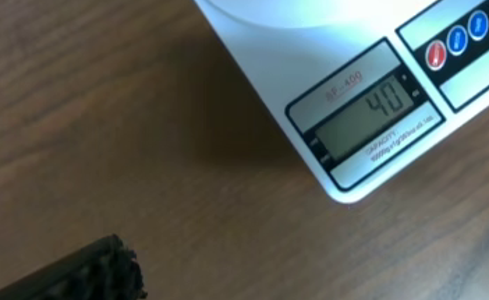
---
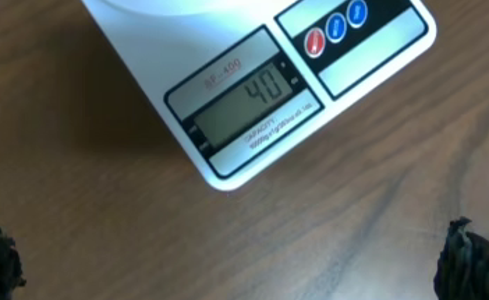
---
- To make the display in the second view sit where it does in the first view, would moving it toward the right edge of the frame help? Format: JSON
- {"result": "yes"}
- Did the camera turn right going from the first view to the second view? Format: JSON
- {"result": "yes"}
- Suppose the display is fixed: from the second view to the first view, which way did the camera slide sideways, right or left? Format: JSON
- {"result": "left"}
